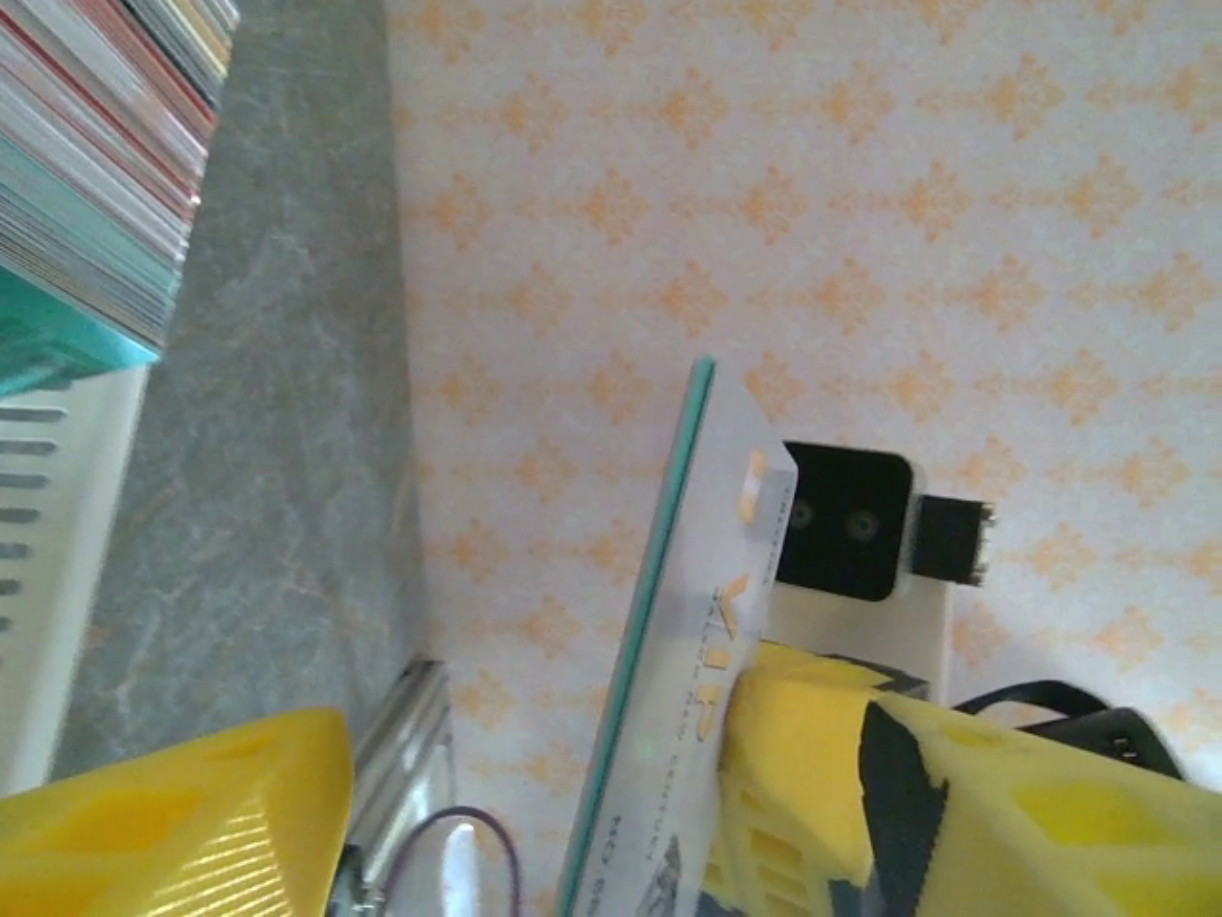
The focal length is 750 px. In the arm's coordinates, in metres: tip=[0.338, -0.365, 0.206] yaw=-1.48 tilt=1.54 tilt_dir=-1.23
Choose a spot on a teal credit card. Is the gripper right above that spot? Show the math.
Teal credit card: pixel (646, 810)
Where the gripper would land: (611, 738)
Offset right in the image ≈ 0.004 m
Offset up in the image ≈ -0.013 m
Image right, in the arm's axes = (cos(yaw), sin(yaw)) = (cos(-1.48), sin(-1.48)) = (0.091, -0.996)
Image up, in the arm's axes = (-sin(yaw), cos(yaw)) = (0.996, 0.091)
Move = offset right · image right + offset up · image up = 0.004 · (0.091, -0.996) + (-0.013) · (0.996, 0.091) = (-0.013, -0.005) m
Goal = tip + move = (0.338, -0.365) + (-0.013, -0.005) = (0.325, -0.370) m
Distance to move = √((-0.013)² + (-0.005)²) = 0.014 m
Lined up (within 0.02 m)? 0.014 < 0.02, so yes
